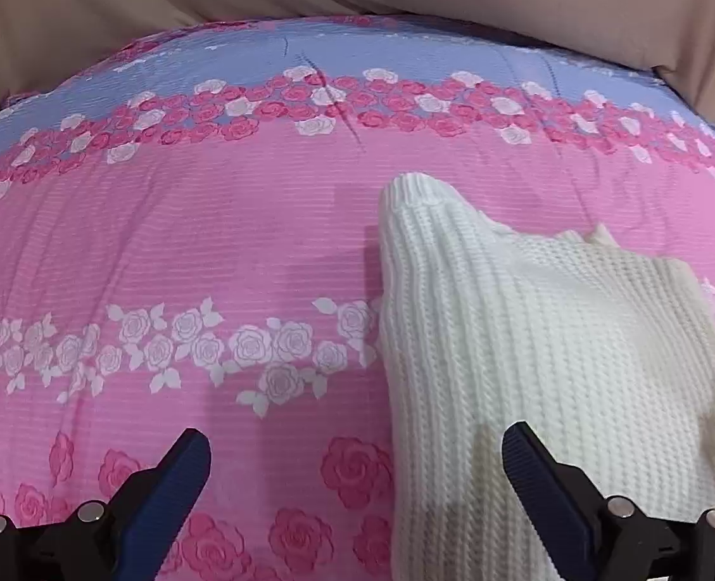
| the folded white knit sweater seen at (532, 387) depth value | 143 millimetres |
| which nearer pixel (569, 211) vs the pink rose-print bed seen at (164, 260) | the pink rose-print bed seen at (164, 260) |
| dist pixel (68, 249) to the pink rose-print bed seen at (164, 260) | 105 millimetres |
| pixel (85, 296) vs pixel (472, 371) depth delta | 91 millimetres |
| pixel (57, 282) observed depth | 244 millimetres |
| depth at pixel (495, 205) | 297 millimetres |
